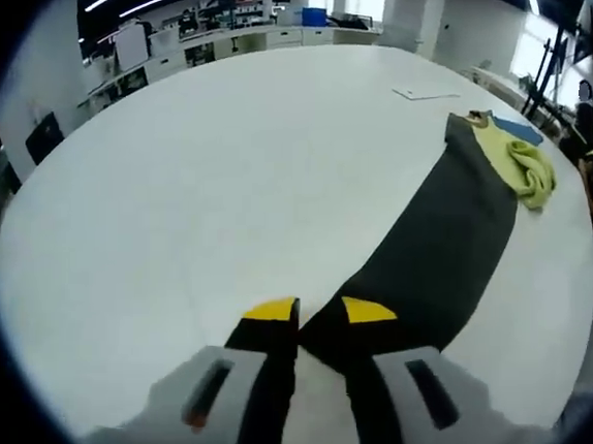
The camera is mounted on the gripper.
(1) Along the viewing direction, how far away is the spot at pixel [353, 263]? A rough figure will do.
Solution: About 16 centimeters from the camera.
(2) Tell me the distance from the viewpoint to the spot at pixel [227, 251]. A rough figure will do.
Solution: It's roughly 16 centimeters from the lens.
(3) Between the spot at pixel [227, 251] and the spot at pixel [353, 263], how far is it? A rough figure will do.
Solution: I get 10 centimeters.
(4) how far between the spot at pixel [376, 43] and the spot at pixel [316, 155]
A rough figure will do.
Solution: I'd say 298 centimeters.
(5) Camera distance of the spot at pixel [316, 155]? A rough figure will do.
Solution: The camera is 23 centimeters from the spot at pixel [316, 155].
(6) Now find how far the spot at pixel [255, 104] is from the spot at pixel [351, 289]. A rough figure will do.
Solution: Somewhere around 31 centimeters.
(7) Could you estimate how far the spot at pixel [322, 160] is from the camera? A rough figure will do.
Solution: Depth: 22 centimeters.
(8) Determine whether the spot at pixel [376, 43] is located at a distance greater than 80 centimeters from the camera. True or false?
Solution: true
